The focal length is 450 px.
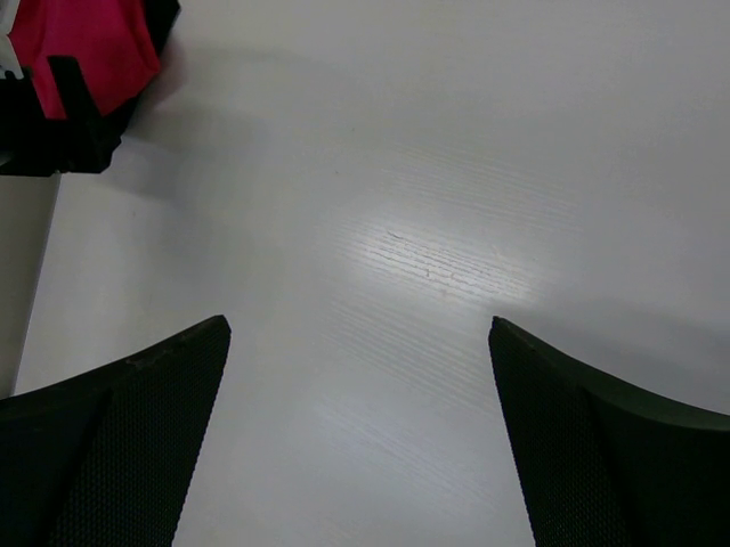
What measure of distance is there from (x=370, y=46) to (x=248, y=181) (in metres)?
0.165

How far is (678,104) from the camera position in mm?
273

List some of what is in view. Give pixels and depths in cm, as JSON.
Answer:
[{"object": "pink shirt", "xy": [86, 51], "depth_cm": 45.0}]

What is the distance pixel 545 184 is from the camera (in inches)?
12.03

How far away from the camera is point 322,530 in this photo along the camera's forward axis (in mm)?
375

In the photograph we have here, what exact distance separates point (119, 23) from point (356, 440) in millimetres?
456

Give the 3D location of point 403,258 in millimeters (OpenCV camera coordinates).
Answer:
(22, -9, 350)

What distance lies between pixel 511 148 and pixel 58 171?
394 mm

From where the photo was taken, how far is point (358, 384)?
0.364m

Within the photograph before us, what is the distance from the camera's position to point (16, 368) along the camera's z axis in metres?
0.638

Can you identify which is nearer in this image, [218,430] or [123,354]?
[218,430]

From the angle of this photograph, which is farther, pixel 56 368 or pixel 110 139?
pixel 56 368

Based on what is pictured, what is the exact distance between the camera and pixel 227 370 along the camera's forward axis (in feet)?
1.405

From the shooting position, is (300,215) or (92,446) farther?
(300,215)

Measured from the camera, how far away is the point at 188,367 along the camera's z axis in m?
0.119

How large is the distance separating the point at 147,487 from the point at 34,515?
0.032 metres

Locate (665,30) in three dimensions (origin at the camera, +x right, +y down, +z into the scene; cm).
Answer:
(18.2, -15.1, 27.8)

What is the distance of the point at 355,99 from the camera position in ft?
1.234
